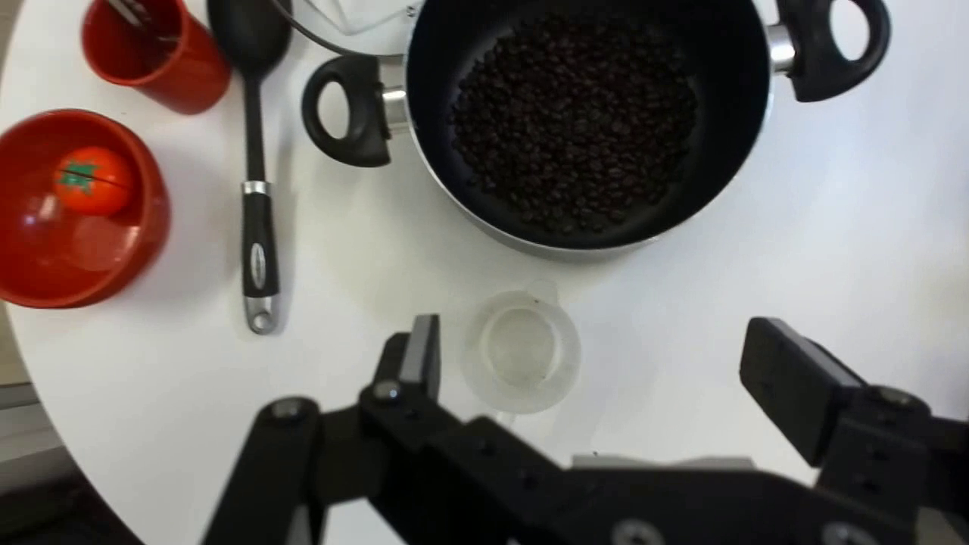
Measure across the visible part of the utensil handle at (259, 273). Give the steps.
Physical span ≈ 13.1 cm
Edges: (256, 180), (262, 334)
Span in the image = √((262 − 256)² + (334 − 180)²) = 154 px
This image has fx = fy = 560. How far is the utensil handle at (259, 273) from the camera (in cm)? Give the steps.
Depth = focal length × physical span / span in the image = 560 × 13.1 / 154 = 47.6 cm
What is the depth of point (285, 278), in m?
0.494
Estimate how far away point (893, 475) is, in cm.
8.7
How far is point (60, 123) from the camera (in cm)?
46.1
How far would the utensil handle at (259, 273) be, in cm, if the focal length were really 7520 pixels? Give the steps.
Depth = focal length × physical span / span in the image = 7520 × 13.1 / 154 = 639.7 cm
